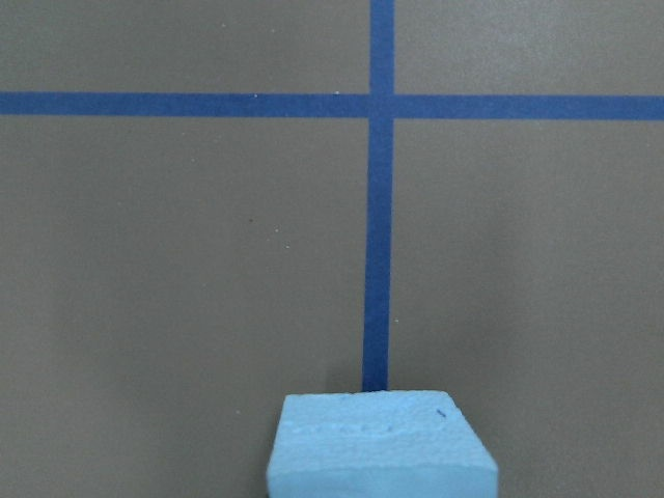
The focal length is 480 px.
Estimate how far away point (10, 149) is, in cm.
20.2
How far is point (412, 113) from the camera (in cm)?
19.5
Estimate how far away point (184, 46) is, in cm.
20.1
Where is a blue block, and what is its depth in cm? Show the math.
Location: (386, 443)
Endpoints: (274, 444), (481, 444)
Apparent size = 481 - 274 = 207 px
True size ~ 5.6 cm
Depth = focal length * true size / apparent size = 480 * 5.6 / 207 = 13.0 cm
